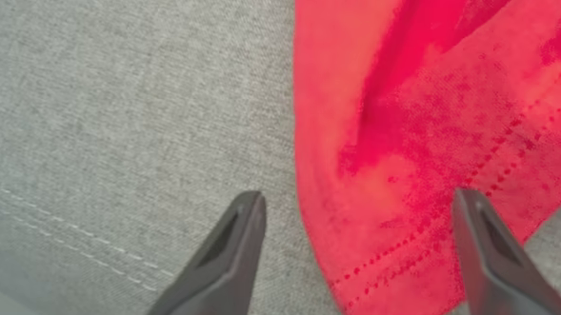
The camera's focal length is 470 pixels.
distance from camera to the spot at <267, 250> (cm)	13.2
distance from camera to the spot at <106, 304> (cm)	14.7
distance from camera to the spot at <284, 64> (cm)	14.7
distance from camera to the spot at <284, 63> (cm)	14.7
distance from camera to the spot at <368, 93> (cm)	11.7
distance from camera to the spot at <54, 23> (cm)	18.4
